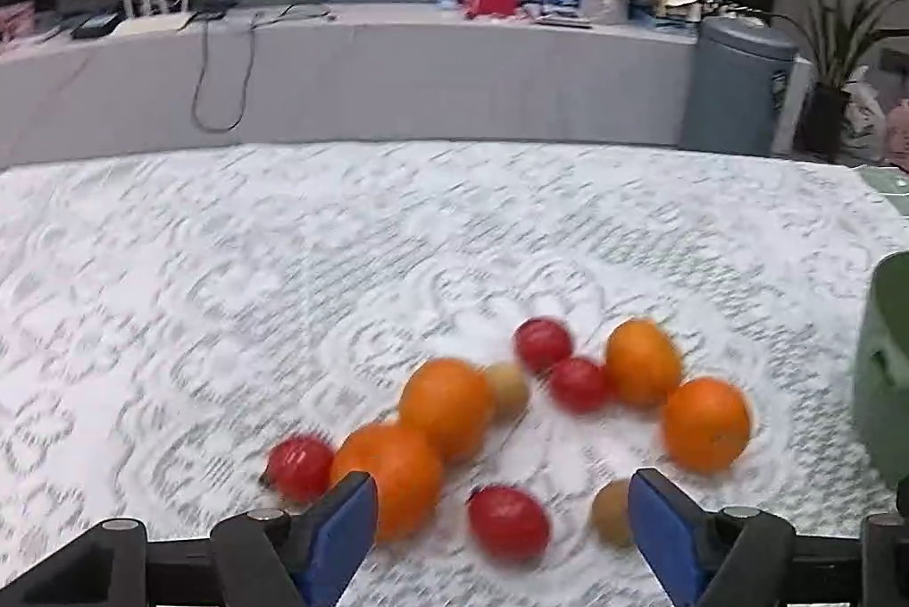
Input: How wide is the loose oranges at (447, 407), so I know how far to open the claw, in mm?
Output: 39 mm
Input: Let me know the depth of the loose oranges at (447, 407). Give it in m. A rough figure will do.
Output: 0.28 m
